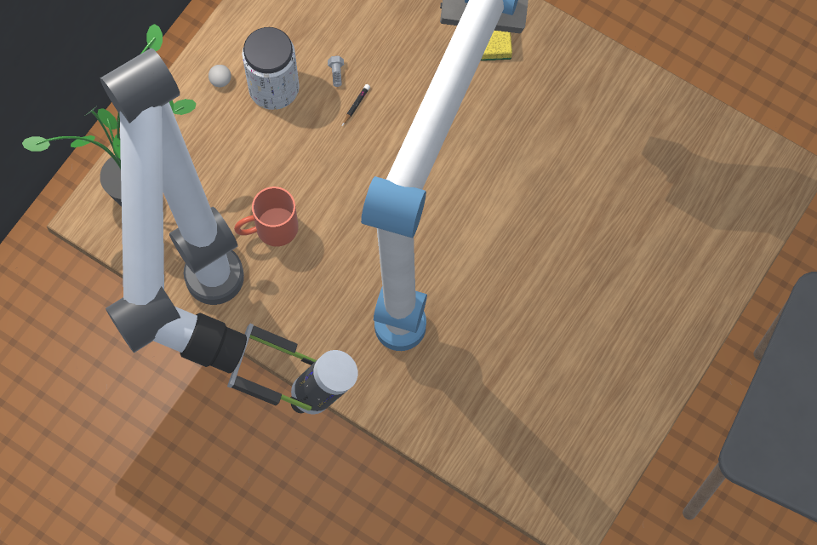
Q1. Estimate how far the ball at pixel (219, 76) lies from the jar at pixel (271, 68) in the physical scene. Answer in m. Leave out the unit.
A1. 0.16

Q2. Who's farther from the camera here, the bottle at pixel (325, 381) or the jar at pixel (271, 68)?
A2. jar

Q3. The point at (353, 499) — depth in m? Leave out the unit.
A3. 3.52

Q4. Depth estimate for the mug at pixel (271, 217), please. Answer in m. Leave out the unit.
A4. 2.95

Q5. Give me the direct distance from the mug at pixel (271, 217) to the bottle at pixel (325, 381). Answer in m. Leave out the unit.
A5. 0.57

